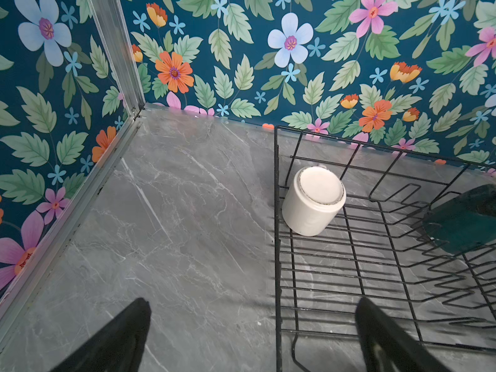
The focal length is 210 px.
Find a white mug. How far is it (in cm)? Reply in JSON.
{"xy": [314, 198], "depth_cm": 30.4}
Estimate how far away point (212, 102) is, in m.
0.532
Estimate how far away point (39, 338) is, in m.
0.251
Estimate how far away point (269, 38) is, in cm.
42.2
